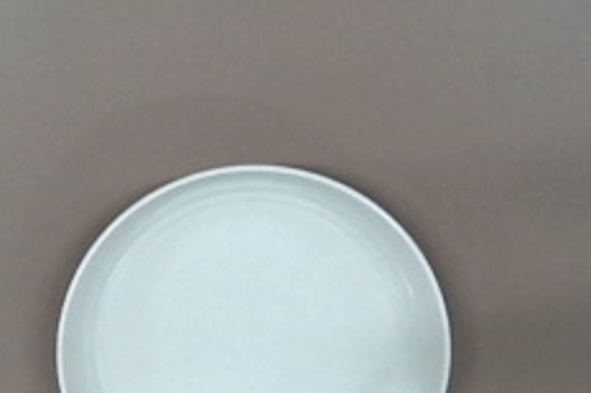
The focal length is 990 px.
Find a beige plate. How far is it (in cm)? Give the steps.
Location: (250, 348)
Endpoints: (57, 353), (452, 353)
Span in the image = 452 - 57 = 395 px
Actual span ≈ 20.0 cm
Distance = focal length × actual span / span in the image = 990 × 20.0 / 395 = 50.1 cm
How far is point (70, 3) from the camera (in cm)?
47.7
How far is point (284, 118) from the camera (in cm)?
49.1
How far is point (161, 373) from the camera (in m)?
0.520
